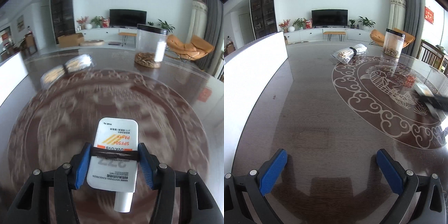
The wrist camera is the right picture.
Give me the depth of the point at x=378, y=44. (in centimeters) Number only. 154.8
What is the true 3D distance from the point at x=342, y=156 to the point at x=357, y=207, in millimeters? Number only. 63
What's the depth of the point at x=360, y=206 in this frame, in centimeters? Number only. 7.5
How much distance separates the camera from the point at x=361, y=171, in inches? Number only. 4.0
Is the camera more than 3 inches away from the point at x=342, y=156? yes
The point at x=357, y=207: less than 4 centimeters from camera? no
